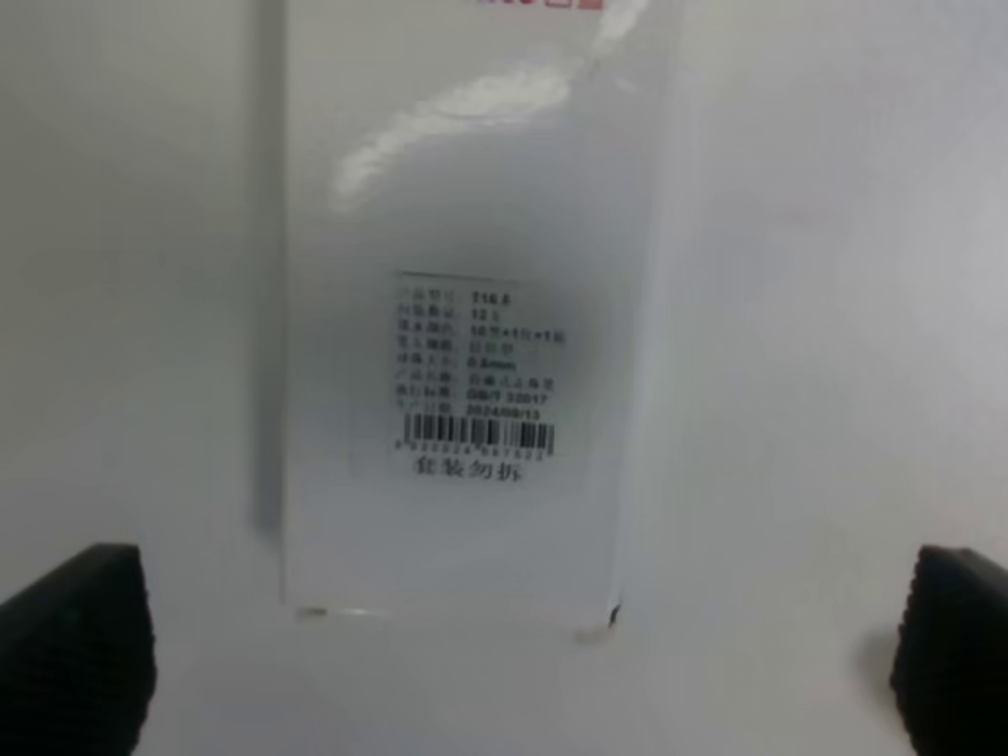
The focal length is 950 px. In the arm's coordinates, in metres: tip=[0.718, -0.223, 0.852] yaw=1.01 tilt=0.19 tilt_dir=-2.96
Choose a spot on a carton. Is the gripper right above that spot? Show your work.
Carton: pixel (474, 347)
Going straight down, the gripper lands at: (571, 437)
Error right in the picture ≈ -0.020 m
Error up in the picture ≈ 0.019 m
Picture right, in the arm's axes = (cos(yaw), sin(yaw)) = (cos(1.01), sin(1.01)) = (0.532, 0.847)
Picture up, in the arm's axes = (-sin(yaw), cos(yaw)) = (-0.847, 0.532)
Move = error right * picture right + error up * picture up = -0.020 * (0.532, 0.847) + 0.019 * (-0.847, 0.532) = (-0.027, -0.007) m
Goal = tip + move = (0.718, -0.223) + (-0.027, -0.007) = (0.691, -0.230) m
Length of the move = sqrt((-0.027)^2 + (-0.007)^2) = 0.028 m
Lined up (within 0.02 m)? 0.028 >= 0.02, so no
